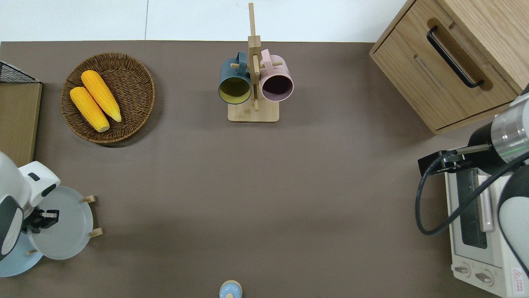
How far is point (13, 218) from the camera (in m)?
0.431
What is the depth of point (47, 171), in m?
0.569
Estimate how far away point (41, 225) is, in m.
0.648
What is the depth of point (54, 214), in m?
0.633
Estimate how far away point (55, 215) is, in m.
0.633
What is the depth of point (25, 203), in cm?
50.9
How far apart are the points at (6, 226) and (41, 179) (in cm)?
15.4
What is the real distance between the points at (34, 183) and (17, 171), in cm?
9.1
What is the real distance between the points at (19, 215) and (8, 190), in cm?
4.5
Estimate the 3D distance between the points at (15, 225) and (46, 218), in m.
0.205
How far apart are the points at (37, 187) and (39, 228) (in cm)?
19.5
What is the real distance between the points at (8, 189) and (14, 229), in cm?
6.4
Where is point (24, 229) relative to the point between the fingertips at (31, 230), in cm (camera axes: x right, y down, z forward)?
0.5, -1.0, -2.7
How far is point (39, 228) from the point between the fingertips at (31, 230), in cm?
3.3
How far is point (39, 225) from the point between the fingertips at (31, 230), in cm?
5.9
